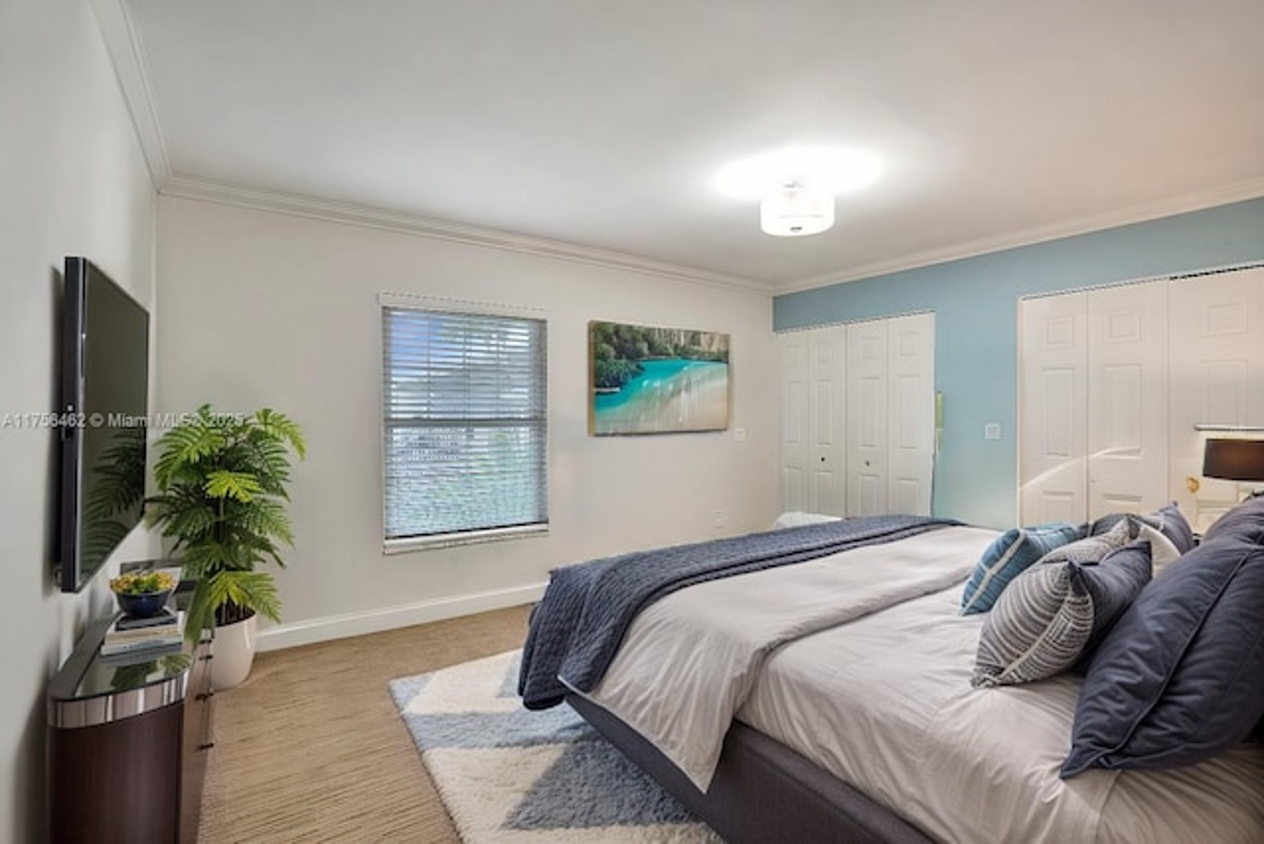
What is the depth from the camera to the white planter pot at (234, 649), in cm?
288.7
